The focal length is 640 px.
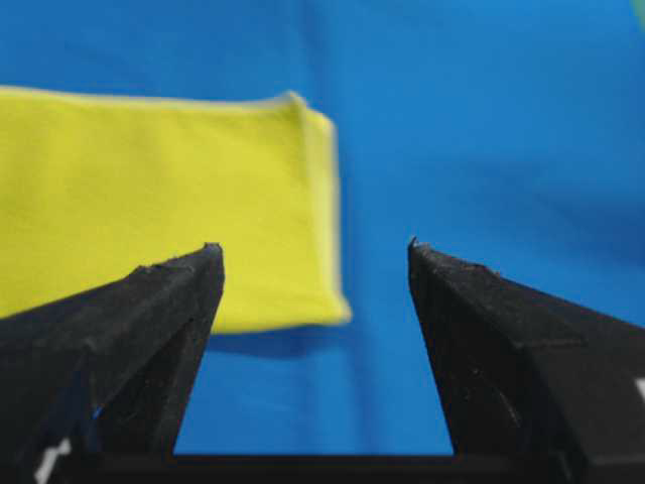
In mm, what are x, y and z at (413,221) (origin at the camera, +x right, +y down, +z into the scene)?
(55, -9, 346)

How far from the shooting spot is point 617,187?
1.190 feet

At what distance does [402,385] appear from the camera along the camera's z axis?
1.038 feet

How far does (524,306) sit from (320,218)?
0.239m

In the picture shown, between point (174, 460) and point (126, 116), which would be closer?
point (174, 460)

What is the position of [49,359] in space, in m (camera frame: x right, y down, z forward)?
(-0.032, 0.015, 0.078)

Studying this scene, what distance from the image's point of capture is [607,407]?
0.068m

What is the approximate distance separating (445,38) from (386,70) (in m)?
0.045

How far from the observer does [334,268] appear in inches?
13.08

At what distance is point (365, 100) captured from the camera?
0.372 m

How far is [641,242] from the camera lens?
1.156 ft

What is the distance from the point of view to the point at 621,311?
1.107 ft

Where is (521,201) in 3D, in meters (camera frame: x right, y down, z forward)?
(0.117, -0.020, 0.356)

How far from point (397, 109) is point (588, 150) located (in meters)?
0.113

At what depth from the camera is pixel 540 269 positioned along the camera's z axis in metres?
0.342

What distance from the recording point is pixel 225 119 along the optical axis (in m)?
0.356

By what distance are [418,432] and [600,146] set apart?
0.647 feet

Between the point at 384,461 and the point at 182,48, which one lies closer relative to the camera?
the point at 384,461

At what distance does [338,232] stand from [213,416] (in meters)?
0.113

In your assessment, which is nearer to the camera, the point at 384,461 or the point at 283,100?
the point at 384,461

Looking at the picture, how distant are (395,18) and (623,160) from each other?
0.521 ft
